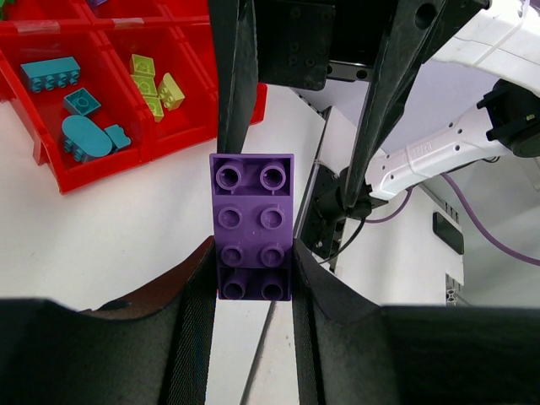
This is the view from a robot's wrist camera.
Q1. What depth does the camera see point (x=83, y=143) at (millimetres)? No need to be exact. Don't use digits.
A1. four hundred six millimetres

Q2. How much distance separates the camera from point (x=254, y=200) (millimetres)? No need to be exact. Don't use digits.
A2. one hundred twenty-six millimetres

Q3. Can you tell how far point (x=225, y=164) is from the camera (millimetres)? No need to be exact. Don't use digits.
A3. one hundred twenty-two millimetres

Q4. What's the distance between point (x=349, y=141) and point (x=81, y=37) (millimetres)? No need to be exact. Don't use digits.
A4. five hundred eighty-nine millimetres

